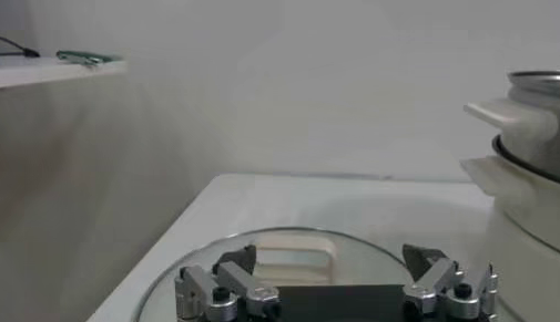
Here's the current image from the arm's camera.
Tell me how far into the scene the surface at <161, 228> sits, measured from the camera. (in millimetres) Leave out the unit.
784

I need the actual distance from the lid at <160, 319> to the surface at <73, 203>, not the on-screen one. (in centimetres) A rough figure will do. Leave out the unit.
55

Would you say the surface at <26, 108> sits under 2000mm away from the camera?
yes

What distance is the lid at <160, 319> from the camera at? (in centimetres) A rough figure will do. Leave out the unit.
35

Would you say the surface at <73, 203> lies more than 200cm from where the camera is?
no

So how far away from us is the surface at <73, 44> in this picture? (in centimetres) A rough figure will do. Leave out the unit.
69

